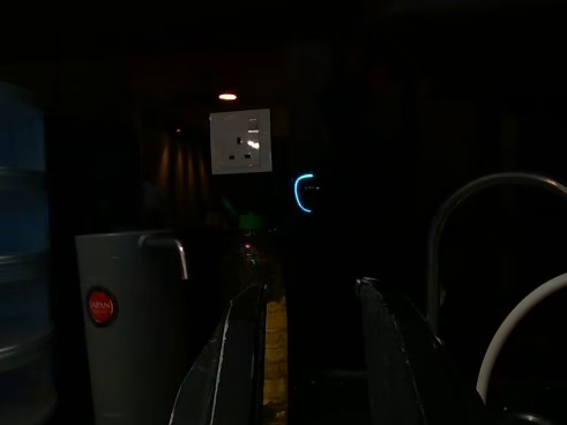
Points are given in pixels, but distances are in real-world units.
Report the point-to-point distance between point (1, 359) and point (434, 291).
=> I get 47.7 centimeters.
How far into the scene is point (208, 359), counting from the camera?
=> Looks like 7.8 centimeters.
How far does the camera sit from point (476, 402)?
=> Looks like 7.0 centimeters.
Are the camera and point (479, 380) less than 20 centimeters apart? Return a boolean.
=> false
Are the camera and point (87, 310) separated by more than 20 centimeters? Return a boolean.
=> true
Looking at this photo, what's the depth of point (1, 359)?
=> Point (1, 359) sits about 49.0 centimeters away.
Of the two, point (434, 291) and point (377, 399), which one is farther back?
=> Point (434, 291) is further away.
